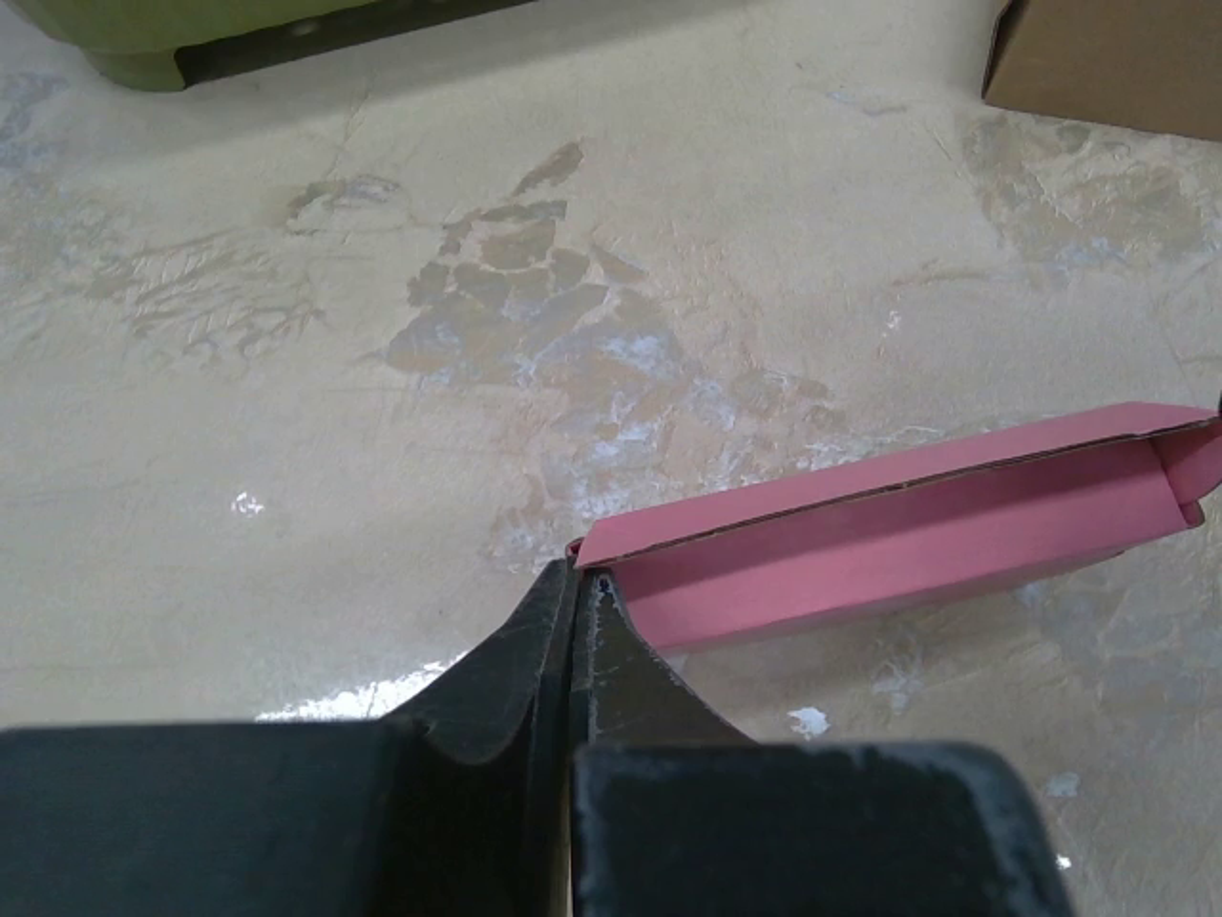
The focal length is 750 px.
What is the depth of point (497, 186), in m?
0.291
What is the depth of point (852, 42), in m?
0.306
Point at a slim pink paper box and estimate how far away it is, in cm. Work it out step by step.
Location: (1007, 507)
Edges: (891, 456), (923, 603)
Apparent size = √((923 − 891)² + (603 − 456)²) = 150 px
True size ≈ 3.2 cm
Depth = focal length × true size / apparent size = 750 × 3.2 / 150 = 16.0 cm
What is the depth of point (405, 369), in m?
0.264
